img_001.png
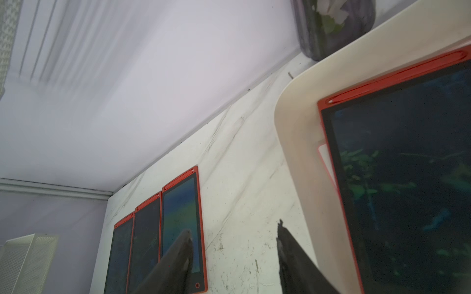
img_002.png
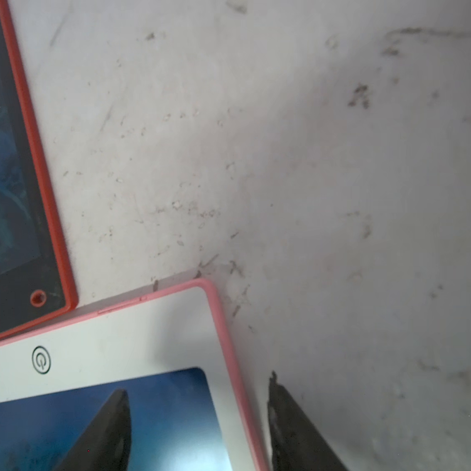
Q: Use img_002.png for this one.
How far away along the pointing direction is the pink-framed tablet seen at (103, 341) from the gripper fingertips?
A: Roughly 0.033 m.
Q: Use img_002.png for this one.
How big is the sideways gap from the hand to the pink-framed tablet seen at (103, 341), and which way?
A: Left 0.043 m.
